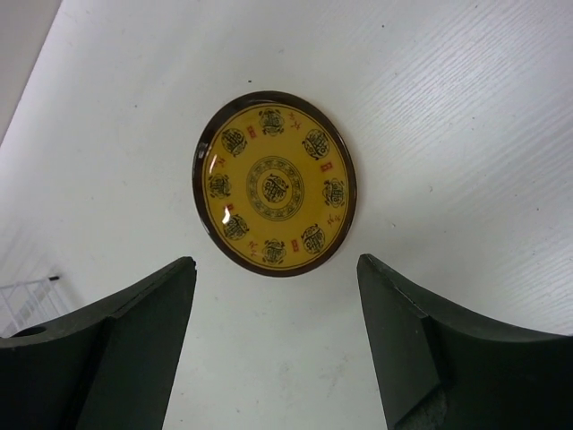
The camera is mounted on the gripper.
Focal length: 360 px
Camera-wise, pixel 129,58 or pixel 43,273, which is closer?
pixel 129,58
Which is the more faraway one, pixel 5,153 or pixel 555,322?
pixel 5,153
Find how much deeper pixel 429,190 is than pixel 434,408 in this image. Give it in inches.
7 inches
how about pixel 333,24, is it farther than 5 inches from the camera
Reply YES or NO.
YES
